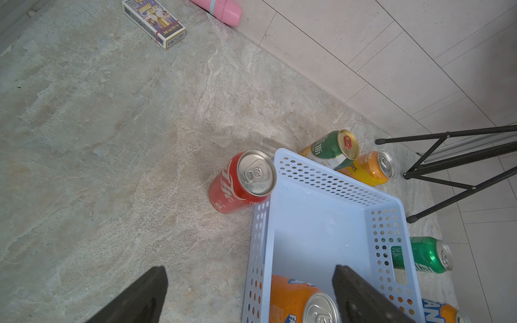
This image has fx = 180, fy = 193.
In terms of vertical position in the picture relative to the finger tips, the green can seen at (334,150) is further up.
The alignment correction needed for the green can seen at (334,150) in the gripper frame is 14.2 centimetres right and 2.4 centimetres down.
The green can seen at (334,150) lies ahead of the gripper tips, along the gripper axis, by 22.4 centimetres.
